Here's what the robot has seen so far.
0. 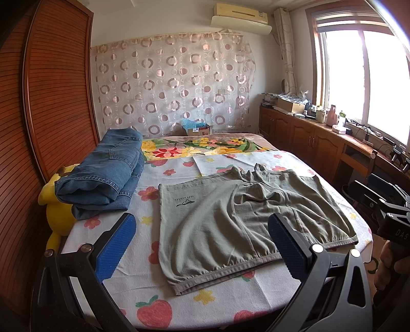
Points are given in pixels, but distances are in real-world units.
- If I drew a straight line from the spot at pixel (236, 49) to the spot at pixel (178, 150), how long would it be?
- 178.0 cm
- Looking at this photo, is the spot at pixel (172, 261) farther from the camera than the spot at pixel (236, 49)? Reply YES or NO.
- NO
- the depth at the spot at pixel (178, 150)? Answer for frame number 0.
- 119.3 cm
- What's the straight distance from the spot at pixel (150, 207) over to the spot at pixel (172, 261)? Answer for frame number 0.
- 14.5 cm
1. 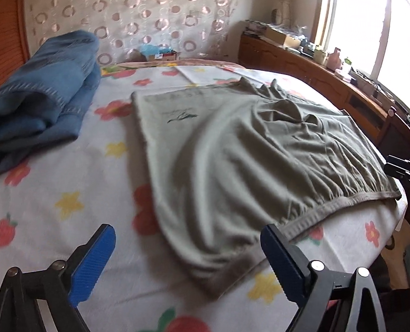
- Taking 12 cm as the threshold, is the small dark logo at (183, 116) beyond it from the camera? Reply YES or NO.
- YES
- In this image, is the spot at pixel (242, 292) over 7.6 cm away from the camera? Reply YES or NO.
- YES
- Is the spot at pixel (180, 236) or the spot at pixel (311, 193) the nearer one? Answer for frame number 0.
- The spot at pixel (180, 236)
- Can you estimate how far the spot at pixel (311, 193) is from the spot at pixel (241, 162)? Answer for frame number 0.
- 23.7 cm
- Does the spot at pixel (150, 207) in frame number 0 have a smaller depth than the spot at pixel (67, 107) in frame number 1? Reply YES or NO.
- NO
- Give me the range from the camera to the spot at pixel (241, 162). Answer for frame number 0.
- 48.9 cm
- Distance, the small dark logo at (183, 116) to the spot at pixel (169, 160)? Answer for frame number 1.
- 8.2 cm
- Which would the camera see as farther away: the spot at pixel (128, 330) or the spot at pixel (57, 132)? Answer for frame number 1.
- The spot at pixel (57, 132)
